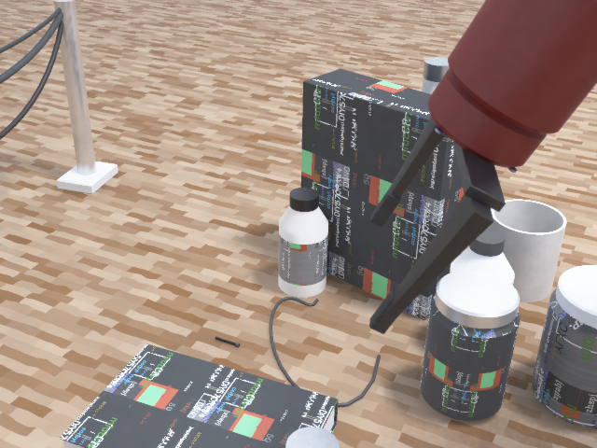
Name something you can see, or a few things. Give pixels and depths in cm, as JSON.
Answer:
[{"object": "bottle", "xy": [303, 245], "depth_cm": 75.7}, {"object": "box", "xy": [360, 170], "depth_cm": 74.1}, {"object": "mug", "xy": [531, 247], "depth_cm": 75.4}]

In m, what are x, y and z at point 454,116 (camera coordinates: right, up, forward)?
(0.077, 0.053, 0.366)

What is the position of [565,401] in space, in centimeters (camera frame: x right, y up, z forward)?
(22.4, -14.9, 62.1)

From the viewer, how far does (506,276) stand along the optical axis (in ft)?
2.171

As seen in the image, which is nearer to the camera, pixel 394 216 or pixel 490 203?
pixel 490 203

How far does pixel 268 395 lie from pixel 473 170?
12.93 inches

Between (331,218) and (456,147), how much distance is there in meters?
0.419

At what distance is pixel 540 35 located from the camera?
1.089 feet

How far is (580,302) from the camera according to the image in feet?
1.928

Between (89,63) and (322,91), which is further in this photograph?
(89,63)

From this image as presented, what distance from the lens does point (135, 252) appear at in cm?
86.2

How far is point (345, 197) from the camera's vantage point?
769 millimetres

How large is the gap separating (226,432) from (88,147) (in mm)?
536

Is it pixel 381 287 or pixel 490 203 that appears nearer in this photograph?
pixel 490 203

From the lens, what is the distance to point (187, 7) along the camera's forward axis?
190.0cm

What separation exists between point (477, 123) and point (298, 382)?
37.7cm

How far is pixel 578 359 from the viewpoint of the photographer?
59.7 centimetres

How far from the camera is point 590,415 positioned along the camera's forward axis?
61.6 centimetres
